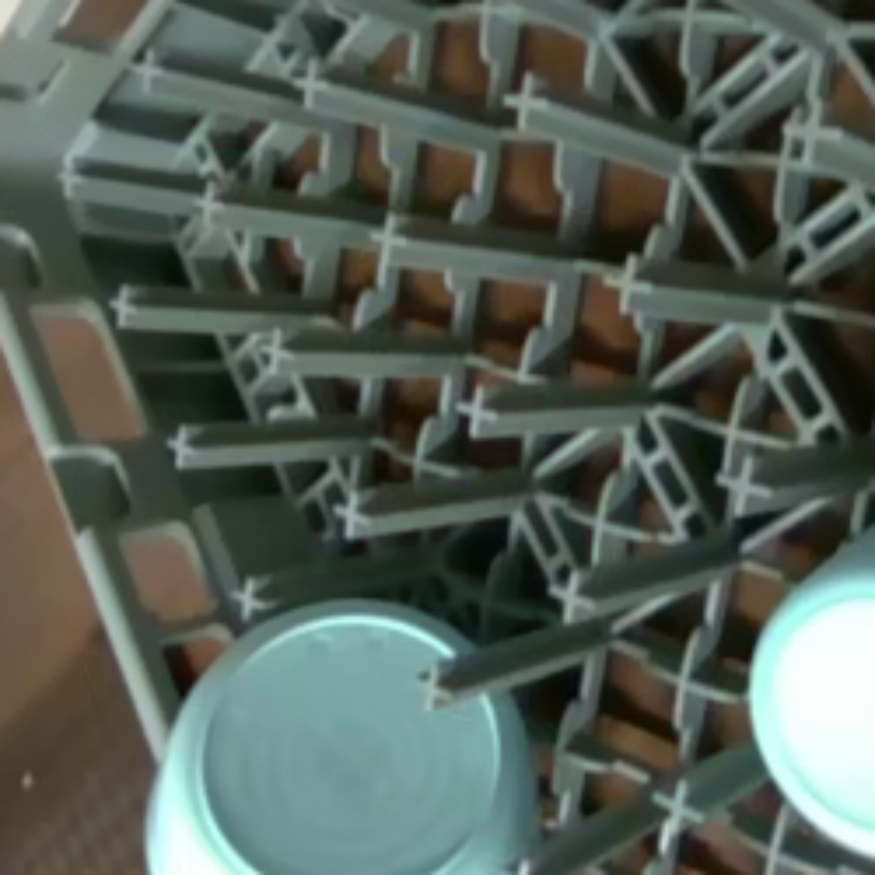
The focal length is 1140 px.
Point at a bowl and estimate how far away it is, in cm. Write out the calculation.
Location: (334, 813)
Edge pixels: (148, 813), (533, 813)
Size in the image = 533 - 148 = 385 px
Physical size ~ 10.5 cm
Distance = focal length * physical size / size in the image = 1140 * 10.5 / 385 = 31.1 cm
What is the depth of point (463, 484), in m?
0.344
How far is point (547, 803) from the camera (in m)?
0.377
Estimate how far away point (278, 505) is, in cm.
43.0
